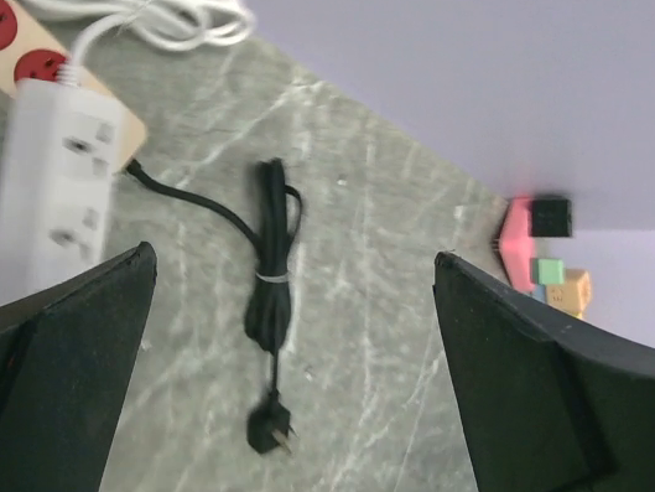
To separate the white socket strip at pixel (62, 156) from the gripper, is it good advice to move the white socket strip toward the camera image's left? yes
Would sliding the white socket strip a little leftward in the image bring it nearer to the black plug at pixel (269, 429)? no
